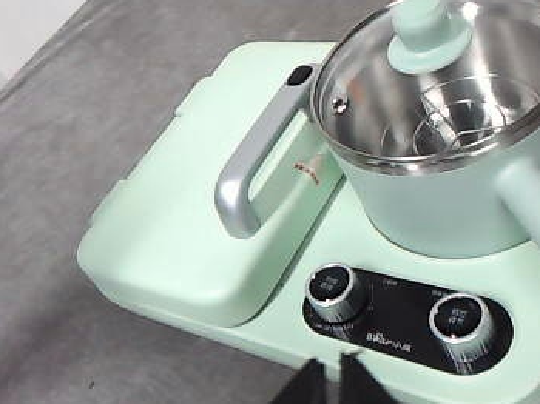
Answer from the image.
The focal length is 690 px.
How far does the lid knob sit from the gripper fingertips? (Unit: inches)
11.4 inches
